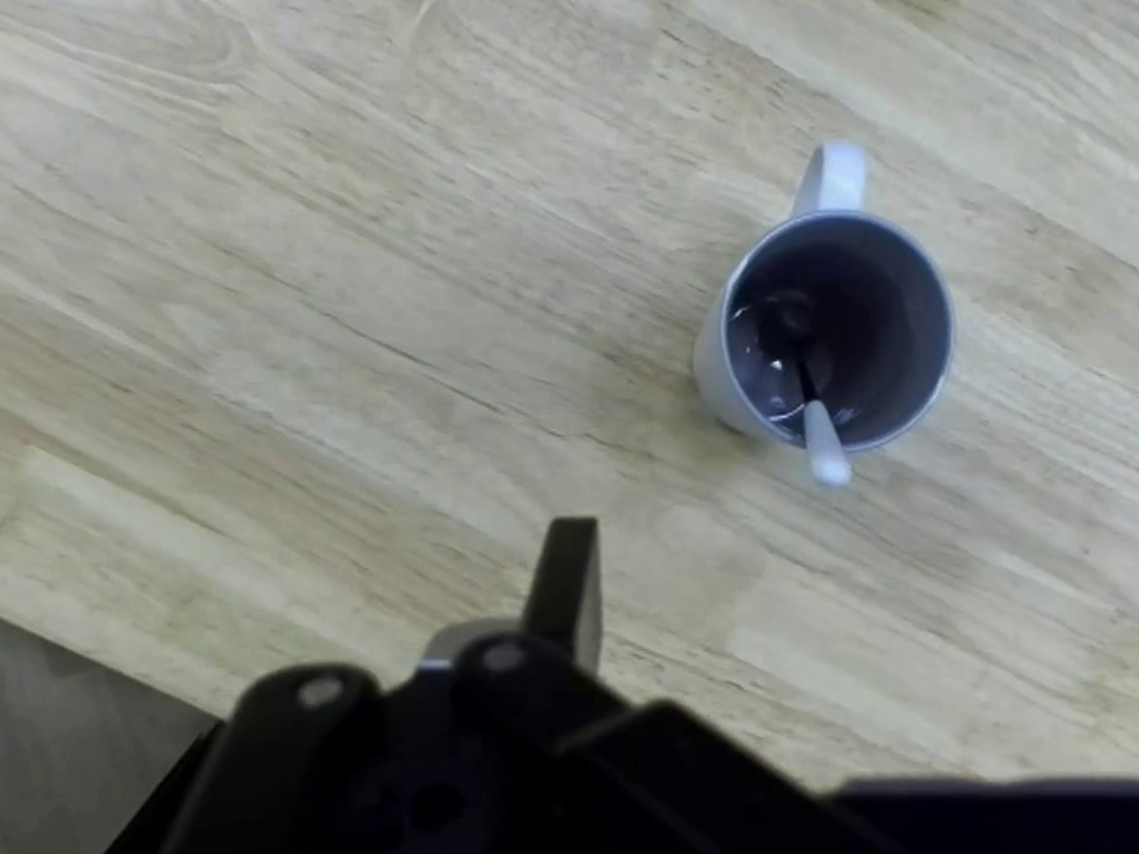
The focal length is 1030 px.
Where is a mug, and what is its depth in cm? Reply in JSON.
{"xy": [830, 316], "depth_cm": 45.6}
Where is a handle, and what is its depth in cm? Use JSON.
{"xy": [830, 190], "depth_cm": 37.4}
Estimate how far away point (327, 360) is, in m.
0.458
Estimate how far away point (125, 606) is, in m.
0.447
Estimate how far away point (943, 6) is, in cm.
49.4
